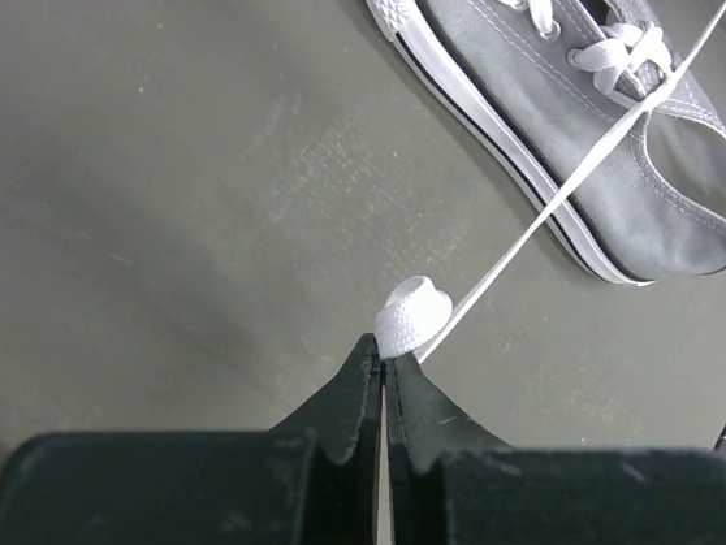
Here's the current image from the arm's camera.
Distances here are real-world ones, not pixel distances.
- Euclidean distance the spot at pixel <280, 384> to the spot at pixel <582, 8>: 18 cm
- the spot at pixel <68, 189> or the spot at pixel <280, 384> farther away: the spot at pixel <280, 384>
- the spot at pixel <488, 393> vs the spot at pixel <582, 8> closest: the spot at pixel <582, 8>
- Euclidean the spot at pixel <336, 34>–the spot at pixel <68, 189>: 11 cm
